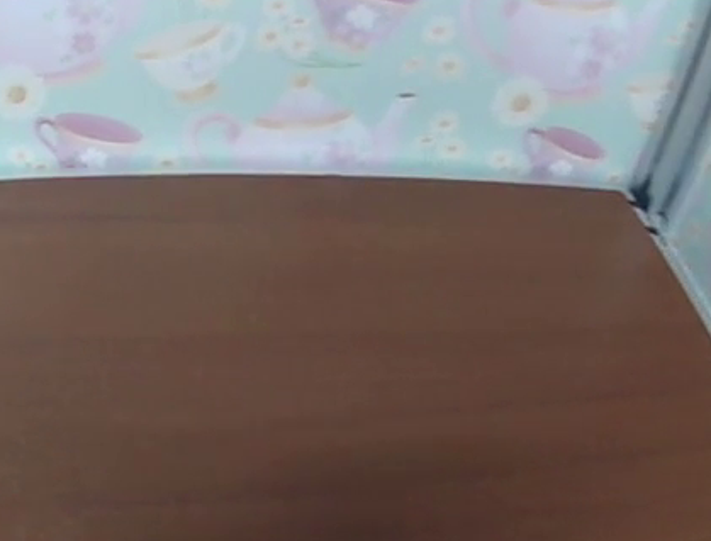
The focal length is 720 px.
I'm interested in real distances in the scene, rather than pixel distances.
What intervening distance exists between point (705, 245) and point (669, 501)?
0.821 ft

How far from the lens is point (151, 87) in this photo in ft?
1.35

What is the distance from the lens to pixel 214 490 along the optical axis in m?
0.26

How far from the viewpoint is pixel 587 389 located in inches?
12.87

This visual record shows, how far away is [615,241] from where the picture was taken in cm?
41.8

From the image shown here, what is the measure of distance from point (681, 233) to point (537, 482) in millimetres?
296

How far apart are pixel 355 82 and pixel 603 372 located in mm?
227

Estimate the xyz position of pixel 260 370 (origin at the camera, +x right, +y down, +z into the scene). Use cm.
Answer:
(-4.2, 4.3, 30.9)

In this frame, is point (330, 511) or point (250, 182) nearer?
point (330, 511)

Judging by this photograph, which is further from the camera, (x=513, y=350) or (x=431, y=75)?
(x=431, y=75)

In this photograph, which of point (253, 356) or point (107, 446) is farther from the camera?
point (253, 356)

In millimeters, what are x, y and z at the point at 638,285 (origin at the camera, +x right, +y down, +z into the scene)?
(163, 8, 391)

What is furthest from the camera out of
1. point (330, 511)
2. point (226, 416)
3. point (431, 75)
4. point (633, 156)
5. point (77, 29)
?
point (633, 156)

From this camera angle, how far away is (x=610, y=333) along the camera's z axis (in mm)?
358

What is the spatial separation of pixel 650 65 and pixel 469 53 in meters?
0.14

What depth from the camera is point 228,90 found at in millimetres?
422

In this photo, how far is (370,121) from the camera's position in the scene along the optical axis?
1.488ft

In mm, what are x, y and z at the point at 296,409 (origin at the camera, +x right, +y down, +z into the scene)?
(-25, 58, 296)

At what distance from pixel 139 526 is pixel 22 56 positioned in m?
0.28

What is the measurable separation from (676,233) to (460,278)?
0.23 m

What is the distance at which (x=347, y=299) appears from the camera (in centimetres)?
34.8

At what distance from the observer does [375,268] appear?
0.37 meters

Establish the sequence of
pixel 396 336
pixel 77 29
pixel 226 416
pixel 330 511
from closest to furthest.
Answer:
pixel 330 511
pixel 226 416
pixel 396 336
pixel 77 29
